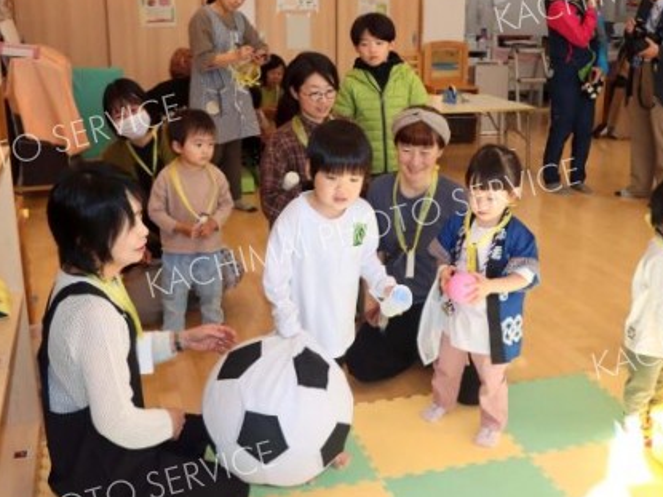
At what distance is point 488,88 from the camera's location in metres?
8.77

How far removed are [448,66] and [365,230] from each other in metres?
5.30

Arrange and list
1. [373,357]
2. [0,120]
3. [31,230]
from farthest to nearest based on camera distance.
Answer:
[31,230]
[0,120]
[373,357]

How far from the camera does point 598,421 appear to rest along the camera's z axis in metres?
2.76

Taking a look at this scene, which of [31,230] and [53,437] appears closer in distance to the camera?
[53,437]

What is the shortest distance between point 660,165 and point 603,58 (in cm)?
83

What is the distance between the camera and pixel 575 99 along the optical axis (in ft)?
18.7

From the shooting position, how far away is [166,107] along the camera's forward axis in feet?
18.2

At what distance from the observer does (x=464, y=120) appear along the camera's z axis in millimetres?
7835

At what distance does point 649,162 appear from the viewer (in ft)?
18.5

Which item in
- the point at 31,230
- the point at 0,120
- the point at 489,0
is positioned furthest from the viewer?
the point at 489,0

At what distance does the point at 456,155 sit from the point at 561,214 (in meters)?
2.12

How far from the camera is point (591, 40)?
18.3 feet

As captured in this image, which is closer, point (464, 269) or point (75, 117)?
point (464, 269)

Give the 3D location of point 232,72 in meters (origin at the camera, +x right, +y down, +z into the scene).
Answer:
(-0.58, -1.03, 5.13)

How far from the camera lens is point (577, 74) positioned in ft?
18.4

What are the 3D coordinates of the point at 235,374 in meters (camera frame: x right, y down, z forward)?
(-0.25, 0.33, 2.26)

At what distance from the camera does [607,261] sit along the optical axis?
4.39 metres

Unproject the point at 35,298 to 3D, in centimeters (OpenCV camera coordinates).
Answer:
(-128, 21, 382)

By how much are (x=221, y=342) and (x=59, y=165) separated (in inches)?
150

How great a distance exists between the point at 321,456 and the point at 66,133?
12.2 feet

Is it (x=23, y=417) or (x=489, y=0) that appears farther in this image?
(x=489, y=0)

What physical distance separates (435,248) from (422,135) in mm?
435
